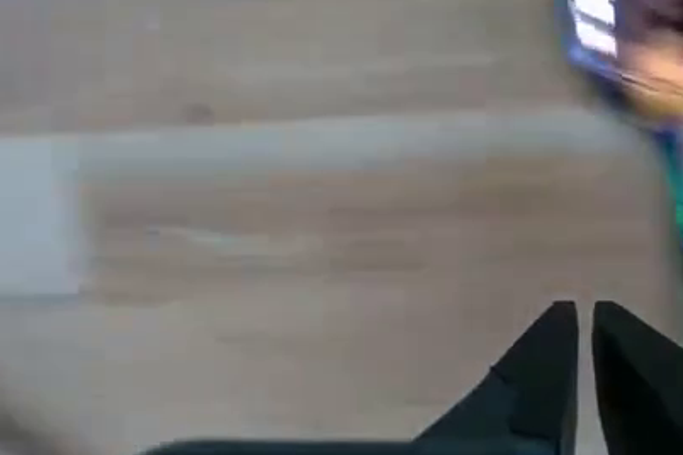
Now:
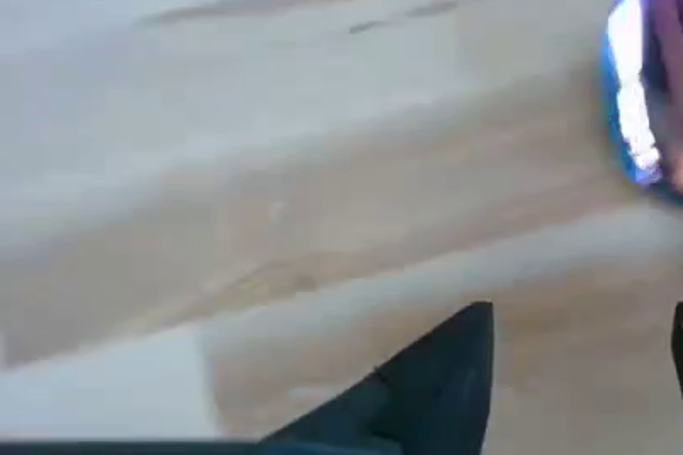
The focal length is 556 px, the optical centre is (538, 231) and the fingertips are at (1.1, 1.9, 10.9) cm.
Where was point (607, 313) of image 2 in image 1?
[519, 211]
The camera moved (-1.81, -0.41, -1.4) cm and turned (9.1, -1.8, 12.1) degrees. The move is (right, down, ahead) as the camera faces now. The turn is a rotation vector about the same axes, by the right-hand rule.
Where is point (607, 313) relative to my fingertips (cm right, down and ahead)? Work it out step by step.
Same point in image 1: (519, 211)
Lens distortion: small
Corrected for the turn = (519, 211) rotated by (-9.1, 1.8, -12.1) degrees = (542, 302)
Parallax in x = 542 - 607 = -65 px
Pixels from centre = 542 - 538 = 4 px
Depth = (focal length · move right - pixels from centre · move ahead) / parallax = (556 · (-1.81) - 4 · (-1.4)) / (-65) = (-1006.36 - (-5.6)) / (-65) = -1000.76 / (-65) = 15.4 cm
Right of the camera = (x - centre x) · depth / focal length = (607 - 538) · 15.4 / 556 = 1.9 cm
Down from the camera = (y - centre y) · depth / focal length = (313 - 231) · 15.4 / 556 = 2.3 cm
From the fingertips = (right, down, depth) - fingertips = (1.9, 2.3, 15.4) - (1.1, 1.9, 10.9) = (0.8, 0.4, 4.5) cm
If I closed now, would that point be between the fingertips? no
